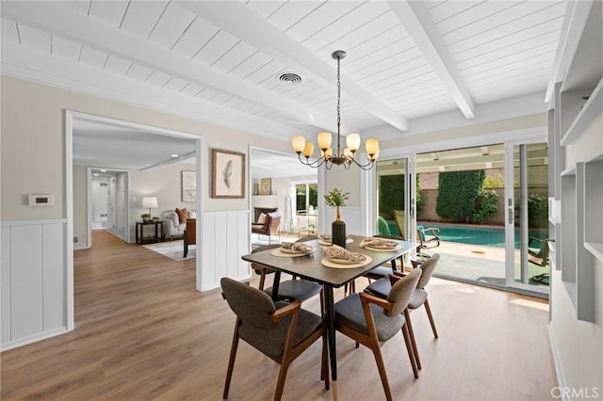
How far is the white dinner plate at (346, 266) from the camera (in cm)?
171.9
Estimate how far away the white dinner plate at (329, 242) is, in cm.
256.2
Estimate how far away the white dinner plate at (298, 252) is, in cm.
205.1
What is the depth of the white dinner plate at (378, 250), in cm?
217.4
